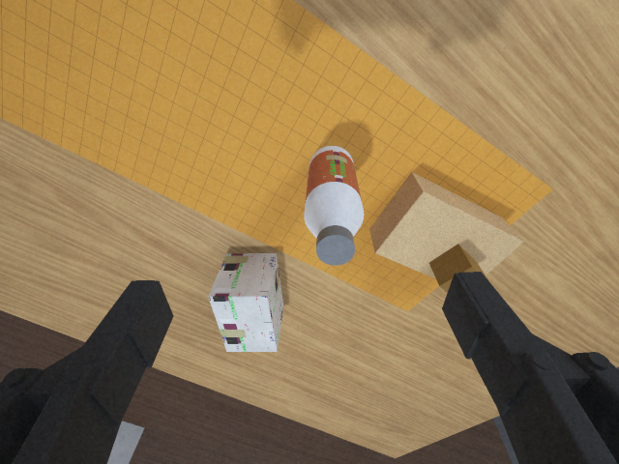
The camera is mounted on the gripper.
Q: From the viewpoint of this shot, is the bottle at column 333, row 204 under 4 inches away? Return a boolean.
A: False
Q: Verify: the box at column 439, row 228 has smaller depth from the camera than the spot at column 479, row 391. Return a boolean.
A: True
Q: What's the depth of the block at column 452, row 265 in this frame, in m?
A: About 0.347 meters from the camera.
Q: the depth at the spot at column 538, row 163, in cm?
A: 35.7 centimeters, roughly.
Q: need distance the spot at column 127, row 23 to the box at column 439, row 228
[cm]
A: It's about 38.6 centimeters.
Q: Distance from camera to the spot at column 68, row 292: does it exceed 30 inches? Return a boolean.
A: False
